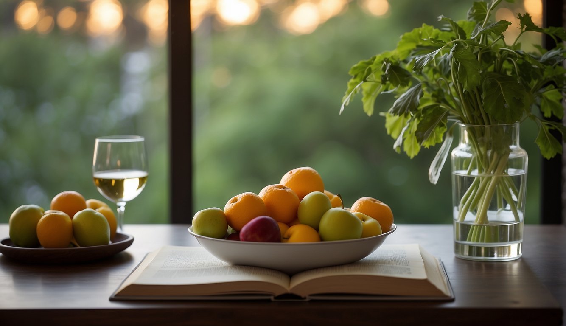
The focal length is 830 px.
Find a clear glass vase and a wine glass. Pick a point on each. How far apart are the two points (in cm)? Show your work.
Clear glass vase: pixel (488, 193), depth ≈ 120.5 cm
Wine glass: pixel (119, 170), depth ≈ 133.0 cm
Difference across the image ≈ 56.3 cm
Depth difference = 133.0 − 120.5 = 12.5 cm
Straight-line distance = √(difference across the image² + depth difference²) = √(56.3² + 12.5²) = 57.7 cm
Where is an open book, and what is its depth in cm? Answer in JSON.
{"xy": [271, 283], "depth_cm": 105.0}
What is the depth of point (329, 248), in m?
1.077
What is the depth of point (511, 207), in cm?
121.7
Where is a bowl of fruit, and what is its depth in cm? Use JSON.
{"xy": [294, 226], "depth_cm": 111.6}
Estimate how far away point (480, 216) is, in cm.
121.1
